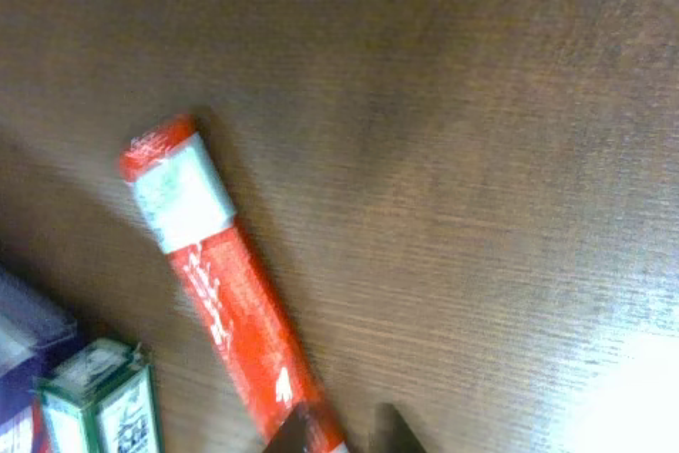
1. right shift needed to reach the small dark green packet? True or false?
False.
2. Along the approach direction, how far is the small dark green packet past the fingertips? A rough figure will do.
54 mm from the fingertips.
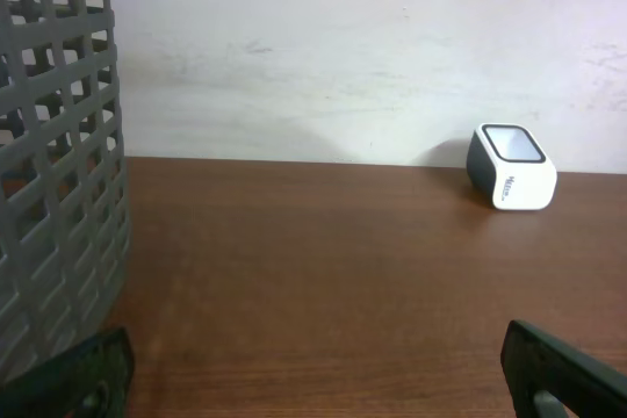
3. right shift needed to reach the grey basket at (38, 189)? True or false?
False.
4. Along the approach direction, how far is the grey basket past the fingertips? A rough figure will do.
101 mm from the fingertips.
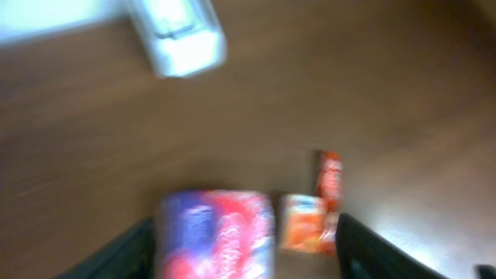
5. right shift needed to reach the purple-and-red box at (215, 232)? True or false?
False.
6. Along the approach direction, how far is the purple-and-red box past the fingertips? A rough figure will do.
145 mm from the fingertips.
